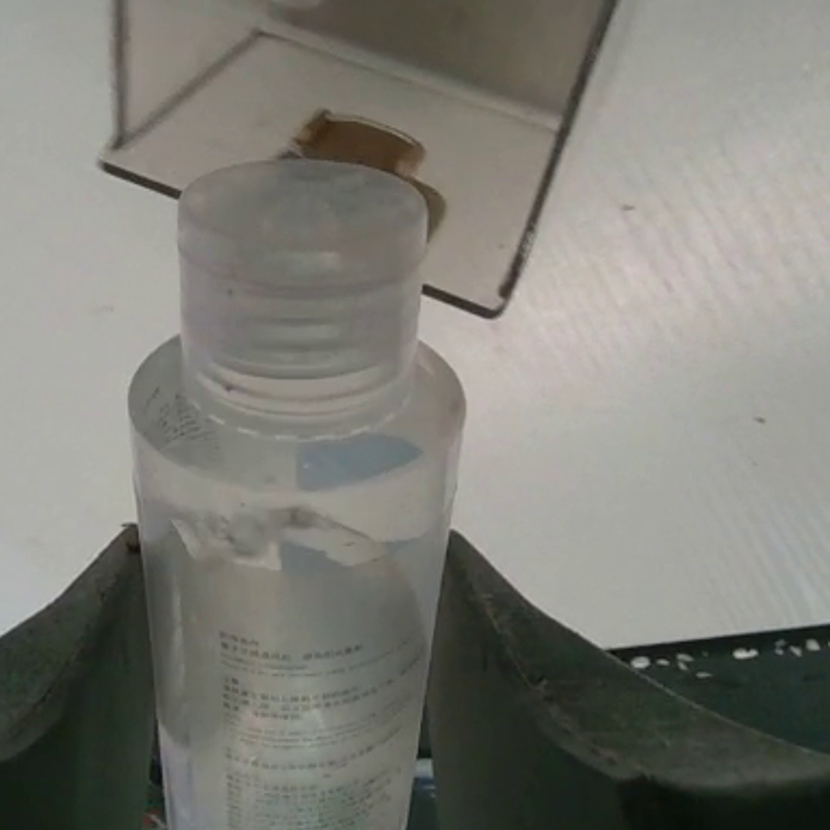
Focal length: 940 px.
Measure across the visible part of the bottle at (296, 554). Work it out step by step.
Actual span ≈ 3.8 cm
Edge pixels: (144, 554), (443, 554)
Apparent span = 443 - 144 = 299 px
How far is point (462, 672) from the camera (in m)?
0.113
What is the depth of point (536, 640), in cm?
9.7
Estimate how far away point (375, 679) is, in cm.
12.1
